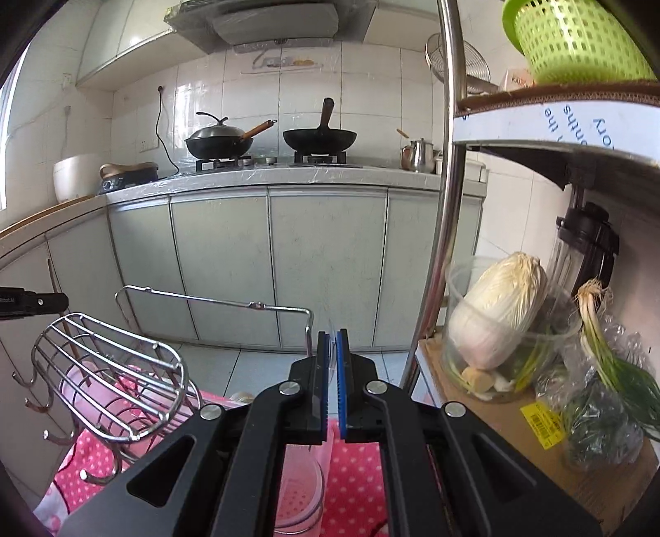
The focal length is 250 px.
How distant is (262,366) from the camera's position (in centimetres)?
102.9

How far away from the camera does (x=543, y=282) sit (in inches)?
11.81

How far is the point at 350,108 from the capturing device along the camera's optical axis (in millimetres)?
1152

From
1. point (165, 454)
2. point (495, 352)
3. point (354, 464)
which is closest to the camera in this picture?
point (165, 454)

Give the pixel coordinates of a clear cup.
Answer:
[300, 496]

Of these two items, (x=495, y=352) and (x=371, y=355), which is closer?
(x=495, y=352)

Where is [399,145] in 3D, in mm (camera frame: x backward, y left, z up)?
(-1233, -373, 692)

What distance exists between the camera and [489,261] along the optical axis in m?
0.387

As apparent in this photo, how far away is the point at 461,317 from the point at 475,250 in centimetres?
71.8

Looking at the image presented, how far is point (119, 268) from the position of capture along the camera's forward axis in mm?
884

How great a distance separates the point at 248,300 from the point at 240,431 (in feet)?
3.103

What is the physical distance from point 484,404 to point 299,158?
42.60 inches

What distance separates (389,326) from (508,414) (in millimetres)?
770

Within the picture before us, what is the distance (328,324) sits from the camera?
1.018 meters

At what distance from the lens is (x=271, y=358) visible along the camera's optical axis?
42.35 inches

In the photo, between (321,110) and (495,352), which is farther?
(321,110)

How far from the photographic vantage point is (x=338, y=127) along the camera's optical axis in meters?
1.195

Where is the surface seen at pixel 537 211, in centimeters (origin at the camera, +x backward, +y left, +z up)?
(-52.7, -58.5, 17.3)
